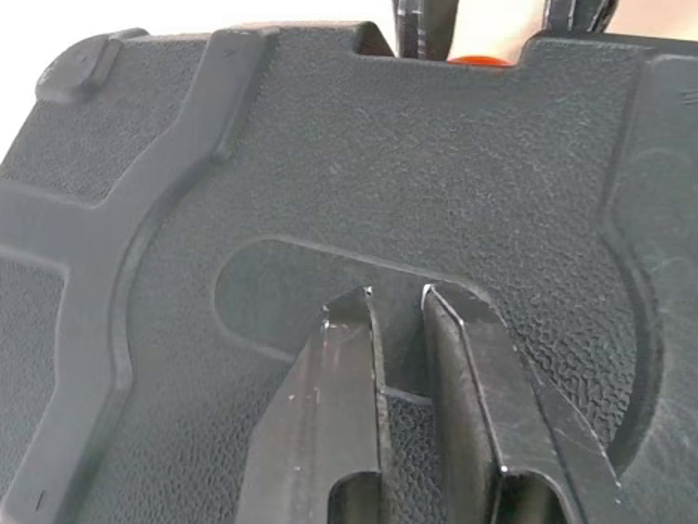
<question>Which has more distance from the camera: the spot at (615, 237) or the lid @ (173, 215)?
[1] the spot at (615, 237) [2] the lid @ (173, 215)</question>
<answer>[2]</answer>
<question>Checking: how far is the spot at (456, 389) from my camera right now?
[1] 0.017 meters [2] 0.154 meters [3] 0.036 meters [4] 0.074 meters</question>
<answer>[4]</answer>
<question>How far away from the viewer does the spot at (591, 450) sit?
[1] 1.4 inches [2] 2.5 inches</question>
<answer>[2]</answer>
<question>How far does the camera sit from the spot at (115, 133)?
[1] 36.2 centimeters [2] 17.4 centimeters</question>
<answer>[2]</answer>
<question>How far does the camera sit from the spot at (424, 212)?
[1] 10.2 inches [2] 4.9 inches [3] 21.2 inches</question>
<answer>[2]</answer>
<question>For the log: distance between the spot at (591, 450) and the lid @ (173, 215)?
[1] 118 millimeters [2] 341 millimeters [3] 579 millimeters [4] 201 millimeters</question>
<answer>[1]</answer>
